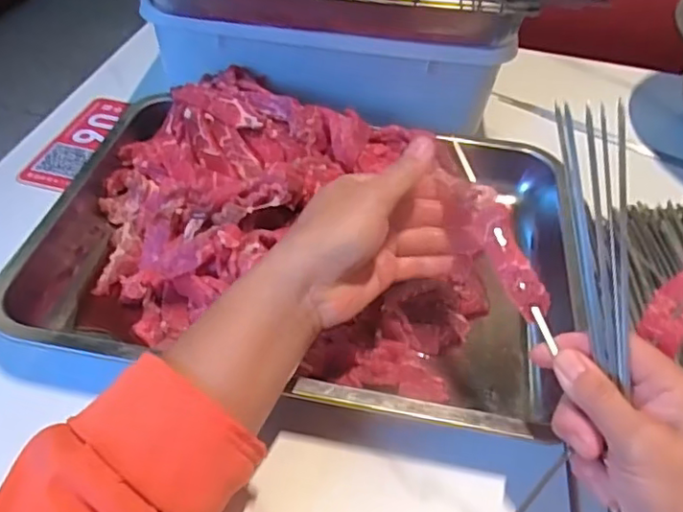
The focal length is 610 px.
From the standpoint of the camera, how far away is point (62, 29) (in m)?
2.10

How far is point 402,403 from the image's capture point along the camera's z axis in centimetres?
35.6

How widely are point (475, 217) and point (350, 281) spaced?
0.09 meters

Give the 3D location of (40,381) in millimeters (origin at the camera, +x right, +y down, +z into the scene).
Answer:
(-202, 84, 406)

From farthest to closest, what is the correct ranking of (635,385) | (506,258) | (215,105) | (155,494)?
(215,105) > (506,258) > (635,385) > (155,494)

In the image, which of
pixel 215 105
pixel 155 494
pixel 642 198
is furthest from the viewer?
pixel 642 198

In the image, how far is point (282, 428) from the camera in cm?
38.5

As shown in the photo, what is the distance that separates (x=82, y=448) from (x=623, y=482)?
0.25m

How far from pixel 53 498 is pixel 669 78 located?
2.516 feet

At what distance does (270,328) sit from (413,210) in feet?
0.42

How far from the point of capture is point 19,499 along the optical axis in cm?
26.9

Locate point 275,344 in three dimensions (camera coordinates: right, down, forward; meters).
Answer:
(-0.034, 0.047, 0.319)

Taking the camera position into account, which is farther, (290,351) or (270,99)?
(270,99)

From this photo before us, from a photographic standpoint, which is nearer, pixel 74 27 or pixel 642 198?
pixel 642 198

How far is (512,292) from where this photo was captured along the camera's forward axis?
34.5 centimetres

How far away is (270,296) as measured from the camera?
0.32 meters

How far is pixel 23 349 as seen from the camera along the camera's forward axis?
41.7cm

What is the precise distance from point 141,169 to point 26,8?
1.94 m

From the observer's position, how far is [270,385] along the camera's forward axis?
1.050 ft

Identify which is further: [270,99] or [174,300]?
[270,99]

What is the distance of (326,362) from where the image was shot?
414 millimetres

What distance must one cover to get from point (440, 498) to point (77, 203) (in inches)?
13.93

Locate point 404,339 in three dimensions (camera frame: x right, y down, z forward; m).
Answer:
(0.043, 0.058, 0.424)
